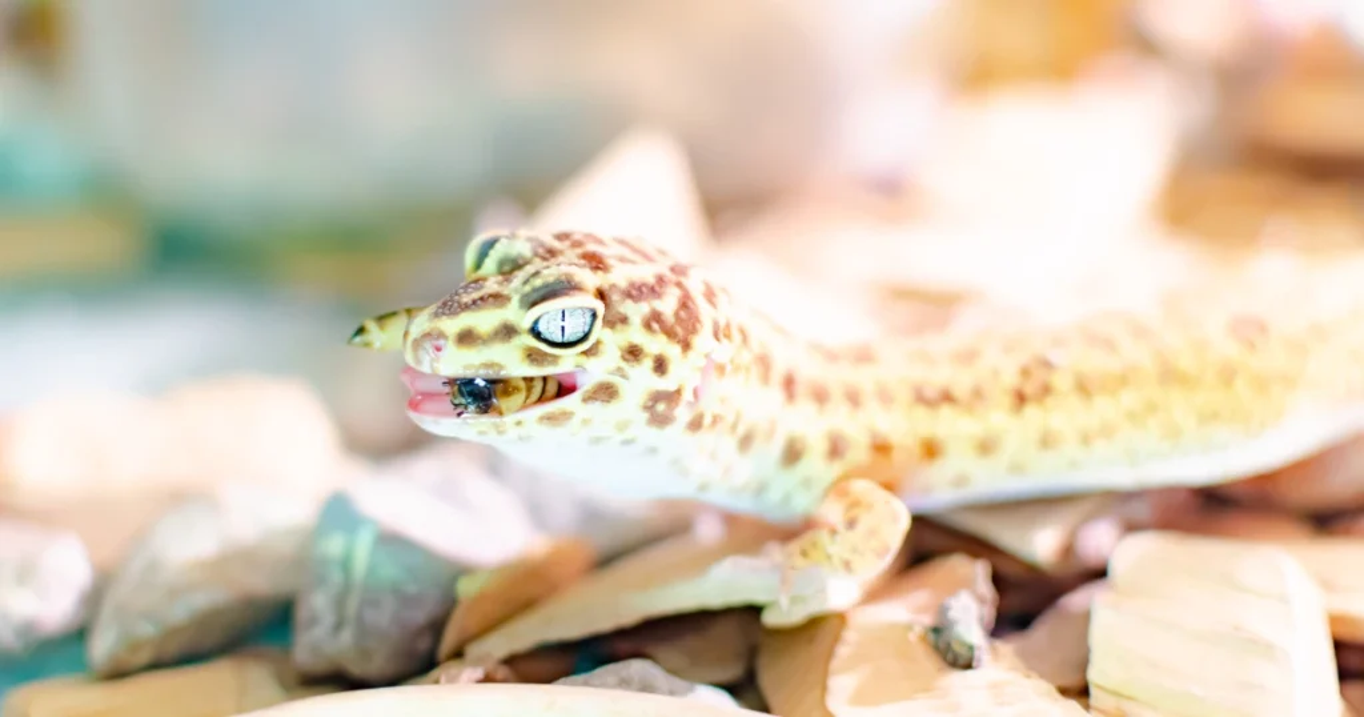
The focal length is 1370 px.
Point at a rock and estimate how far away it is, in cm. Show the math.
Position in the image: (397, 569)
Opposite edges: (299, 668), (490, 480)
Size in pixels = √((490 − 299)² + (668 − 480)²) = 268 px
Actual size ≈ 2.2 cm
Depth = focal length × actual size / size in pixels = 1370 × 2.2 / 268 = 11.2 cm
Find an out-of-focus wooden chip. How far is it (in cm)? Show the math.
Position in the image: (646, 592)
Opposite edges: (464, 652), (789, 535)
Size in pixels = √((789 − 464)² + (652 − 535)²) = 345 px
Actual size ≈ 2.7 cm
Depth = focal length × actual size / size in pixels = 1370 × 2.7 / 345 = 10.7 cm
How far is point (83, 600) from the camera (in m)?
0.116
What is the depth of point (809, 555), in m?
0.106
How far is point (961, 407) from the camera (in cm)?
11.9
